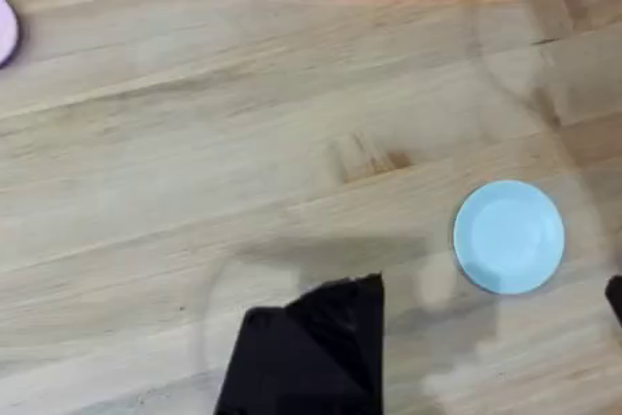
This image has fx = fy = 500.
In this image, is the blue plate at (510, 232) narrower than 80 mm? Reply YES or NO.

NO

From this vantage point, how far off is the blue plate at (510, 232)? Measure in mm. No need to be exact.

From where the picture was taken, the blue plate at (510, 232) is about 502 mm away.

